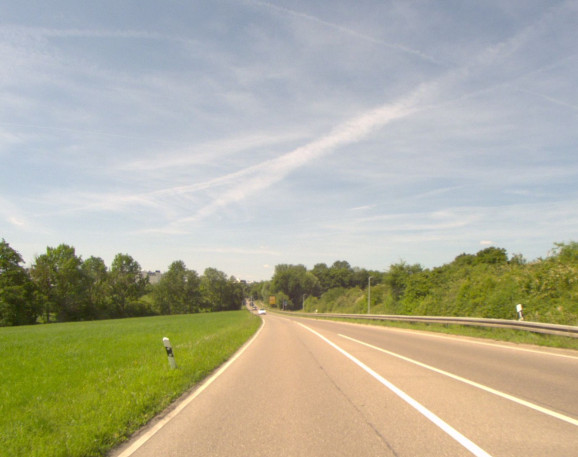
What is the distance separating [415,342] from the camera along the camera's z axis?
16.0 m

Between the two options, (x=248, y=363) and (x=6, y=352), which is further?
(x=6, y=352)

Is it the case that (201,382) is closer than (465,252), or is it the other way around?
(201,382)

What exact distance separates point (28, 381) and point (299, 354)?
802 cm

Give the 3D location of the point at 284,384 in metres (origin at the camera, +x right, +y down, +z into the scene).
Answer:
(-0.10, 3.41, 8.31)

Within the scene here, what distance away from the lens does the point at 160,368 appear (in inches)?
391

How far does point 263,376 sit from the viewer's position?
375 inches

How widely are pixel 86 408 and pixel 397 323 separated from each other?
71.0 feet

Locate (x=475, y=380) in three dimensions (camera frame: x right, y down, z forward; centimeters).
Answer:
(394, 317, 790)

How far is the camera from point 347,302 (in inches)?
2305

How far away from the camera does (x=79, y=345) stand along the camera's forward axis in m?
17.8

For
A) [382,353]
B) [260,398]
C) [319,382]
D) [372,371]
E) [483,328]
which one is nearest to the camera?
[260,398]

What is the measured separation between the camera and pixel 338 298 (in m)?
61.1

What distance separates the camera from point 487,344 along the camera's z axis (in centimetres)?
1367

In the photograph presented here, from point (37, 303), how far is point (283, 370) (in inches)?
3119

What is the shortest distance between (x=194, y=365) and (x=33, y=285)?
3112 inches

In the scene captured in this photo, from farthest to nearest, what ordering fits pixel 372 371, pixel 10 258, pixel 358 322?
pixel 10 258
pixel 358 322
pixel 372 371

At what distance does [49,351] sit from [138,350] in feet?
11.5

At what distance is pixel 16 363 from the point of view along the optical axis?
42.8 ft

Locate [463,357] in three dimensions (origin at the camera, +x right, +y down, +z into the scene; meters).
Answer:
(5.12, 3.75, 11.12)

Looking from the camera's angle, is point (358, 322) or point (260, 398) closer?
point (260, 398)

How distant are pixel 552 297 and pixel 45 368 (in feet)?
67.5

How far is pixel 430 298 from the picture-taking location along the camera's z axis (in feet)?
97.9
